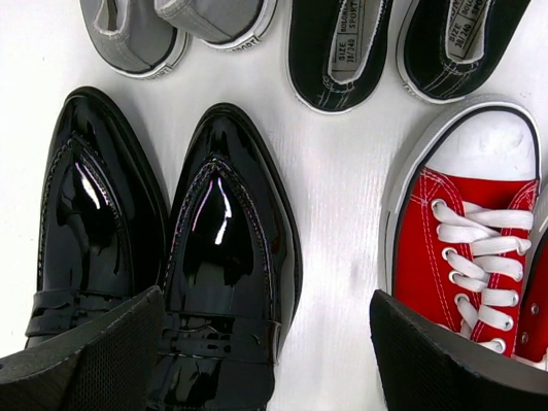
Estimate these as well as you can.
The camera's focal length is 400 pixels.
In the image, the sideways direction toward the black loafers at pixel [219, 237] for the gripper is left.
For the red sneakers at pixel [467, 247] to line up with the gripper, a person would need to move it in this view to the left.
